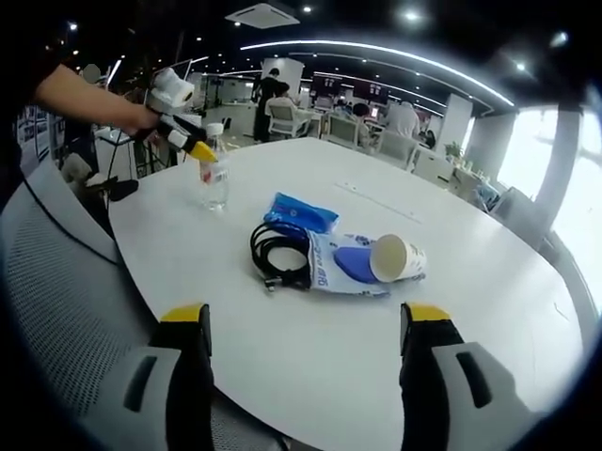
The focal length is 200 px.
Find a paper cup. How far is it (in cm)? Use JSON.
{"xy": [396, 260], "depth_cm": 25.8}
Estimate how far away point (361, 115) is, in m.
2.157
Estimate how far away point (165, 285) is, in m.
0.220
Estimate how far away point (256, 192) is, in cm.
48.4
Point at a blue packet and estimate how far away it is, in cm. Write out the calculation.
Location: (287, 209)
Endpoints: (271, 206), (333, 228)
Span in the image = sqrt((333 - 271)^2 + (228 - 206)^2) = 66 px
True span ≈ 12.9 cm
Depth = focal length * true span / span in the image = 200 * 12.9 / 66 = 39.1 cm
